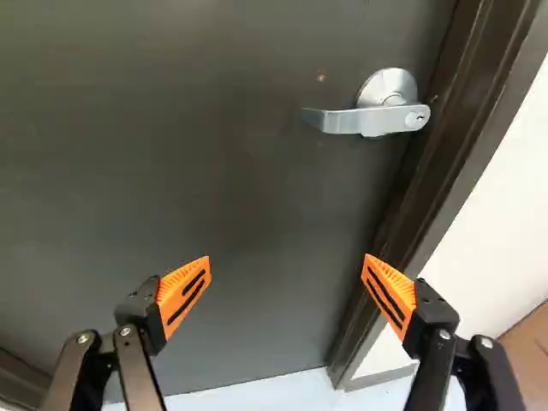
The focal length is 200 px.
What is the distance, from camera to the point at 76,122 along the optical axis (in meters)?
0.231

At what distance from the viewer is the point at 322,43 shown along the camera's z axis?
0.227 meters

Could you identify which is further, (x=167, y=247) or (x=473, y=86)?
(x=167, y=247)

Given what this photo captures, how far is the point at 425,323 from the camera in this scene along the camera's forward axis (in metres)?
0.108

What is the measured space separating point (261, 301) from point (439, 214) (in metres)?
0.404

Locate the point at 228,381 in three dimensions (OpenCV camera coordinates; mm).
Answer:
(-203, 634, 762)

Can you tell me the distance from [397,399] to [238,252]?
0.880 metres

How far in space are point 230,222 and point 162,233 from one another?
0.113 meters

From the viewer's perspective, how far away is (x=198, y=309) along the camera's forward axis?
1.550 feet

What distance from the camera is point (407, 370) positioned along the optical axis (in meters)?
0.762

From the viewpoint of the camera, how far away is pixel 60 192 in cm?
27.5

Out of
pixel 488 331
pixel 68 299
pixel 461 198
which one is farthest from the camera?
pixel 488 331

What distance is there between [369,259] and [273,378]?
2.835 feet

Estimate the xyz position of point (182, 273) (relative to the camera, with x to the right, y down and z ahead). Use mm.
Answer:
(-72, 44, 149)

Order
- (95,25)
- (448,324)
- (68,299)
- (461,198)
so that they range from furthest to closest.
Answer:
1. (68,299)
2. (461,198)
3. (95,25)
4. (448,324)

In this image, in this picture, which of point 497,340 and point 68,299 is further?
point 497,340

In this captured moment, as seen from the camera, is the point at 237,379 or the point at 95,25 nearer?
the point at 95,25

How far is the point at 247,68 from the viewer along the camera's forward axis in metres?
0.230

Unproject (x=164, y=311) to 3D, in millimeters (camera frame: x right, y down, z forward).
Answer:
(-71, 59, 123)

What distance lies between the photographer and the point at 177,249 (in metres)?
0.362

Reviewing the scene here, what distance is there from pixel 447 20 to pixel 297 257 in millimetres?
407

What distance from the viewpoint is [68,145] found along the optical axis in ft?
0.798

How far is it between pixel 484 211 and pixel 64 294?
79.2 centimetres
